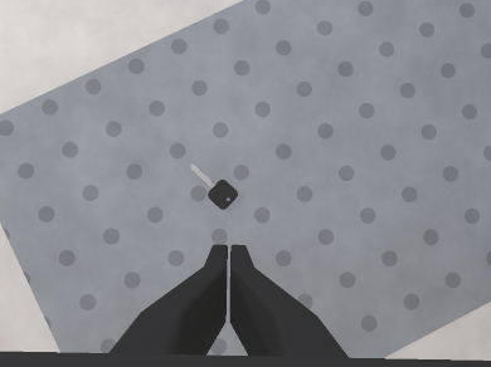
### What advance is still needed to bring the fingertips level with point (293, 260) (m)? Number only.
0.243

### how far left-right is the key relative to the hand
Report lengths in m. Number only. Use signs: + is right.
-0.011

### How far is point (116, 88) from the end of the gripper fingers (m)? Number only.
0.307

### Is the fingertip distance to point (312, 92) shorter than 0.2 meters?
No.

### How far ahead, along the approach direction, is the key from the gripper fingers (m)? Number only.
0.252

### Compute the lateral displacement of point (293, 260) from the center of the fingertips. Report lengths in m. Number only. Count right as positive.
0.067

